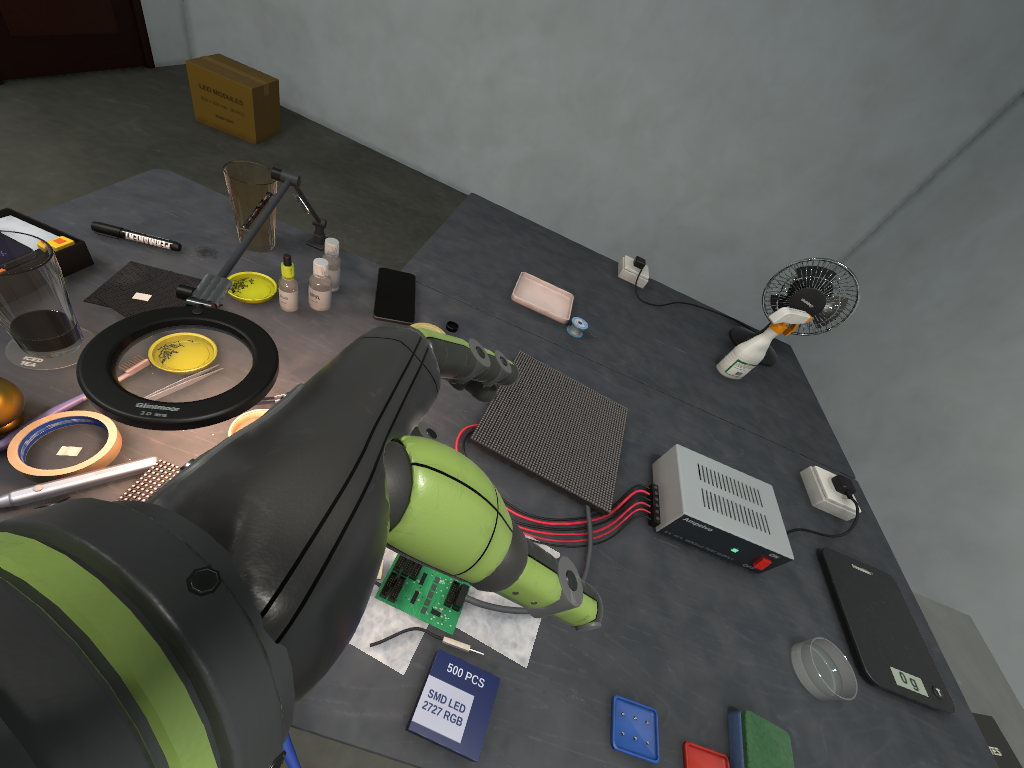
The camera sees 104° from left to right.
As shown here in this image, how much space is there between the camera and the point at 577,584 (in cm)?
14.4

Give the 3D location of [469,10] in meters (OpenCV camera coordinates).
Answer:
(-0.246, -2.159, 2.312)

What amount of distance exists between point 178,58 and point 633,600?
13.415 ft

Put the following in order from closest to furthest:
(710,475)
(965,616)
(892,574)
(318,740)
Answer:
(710,475) < (892,574) < (318,740) < (965,616)

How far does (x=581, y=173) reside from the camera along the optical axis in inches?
108.34

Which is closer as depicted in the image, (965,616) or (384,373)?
(384,373)

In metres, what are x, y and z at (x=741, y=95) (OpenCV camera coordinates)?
(1.324, -1.664, 2.307)

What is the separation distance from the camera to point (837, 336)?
253.9 cm

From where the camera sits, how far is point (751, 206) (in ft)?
8.751

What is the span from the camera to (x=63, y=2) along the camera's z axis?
2042 millimetres

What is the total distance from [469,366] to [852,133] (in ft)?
10.695

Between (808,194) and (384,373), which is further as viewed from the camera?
(808,194)

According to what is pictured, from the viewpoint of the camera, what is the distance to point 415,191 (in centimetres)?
275.2

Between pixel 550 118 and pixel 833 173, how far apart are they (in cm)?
178.1

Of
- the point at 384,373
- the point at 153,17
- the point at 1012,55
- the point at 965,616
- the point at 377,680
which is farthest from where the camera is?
the point at 153,17

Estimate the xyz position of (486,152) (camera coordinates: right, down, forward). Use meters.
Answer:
(-0.178, -1.615, 2.790)

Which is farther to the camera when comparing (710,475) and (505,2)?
(505,2)

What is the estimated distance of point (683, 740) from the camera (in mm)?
478

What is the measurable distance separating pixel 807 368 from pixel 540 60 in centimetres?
258.1

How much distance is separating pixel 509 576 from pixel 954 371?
2.669m

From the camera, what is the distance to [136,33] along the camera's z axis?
241.2cm

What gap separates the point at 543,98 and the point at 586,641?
2923mm

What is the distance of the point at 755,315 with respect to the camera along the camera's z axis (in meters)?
3.161
